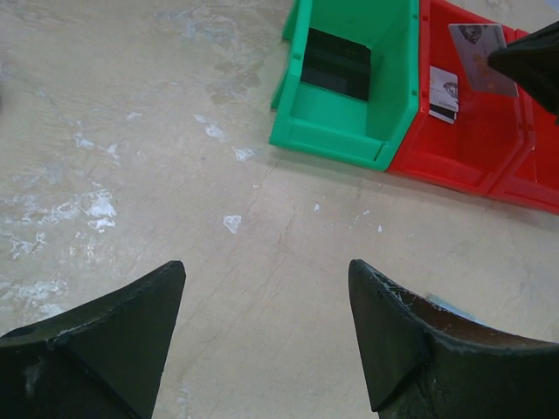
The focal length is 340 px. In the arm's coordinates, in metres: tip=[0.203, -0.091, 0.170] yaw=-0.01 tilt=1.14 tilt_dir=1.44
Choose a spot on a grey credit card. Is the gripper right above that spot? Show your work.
Grey credit card: at (476, 41)
Spot straight below the gripper: (223, 291)
Error right in the picture ≈ 0.200 m
Error up in the picture ≈ 0.216 m
Picture right, in the arm's axes = (cos(yaw), sin(yaw)) = (cos(-0.01), sin(-0.01)) = (1.000, -0.010)
Picture up, in the arm's axes = (-sin(yaw), cos(yaw)) = (0.010, 1.000)
Move = error right × picture right + error up × picture up = 0.200 × (1.000, -0.010) + 0.216 × (0.010, 1.000) = (0.202, 0.214) m
New position = tip + move = (0.203, -0.091) + (0.202, 0.214) = (0.405, 0.123) m
Length of the move = √(0.202² + 0.214²) = 0.294 m
Lined up (within 0.02 m)? 0.294 ≥ 0.02, so no
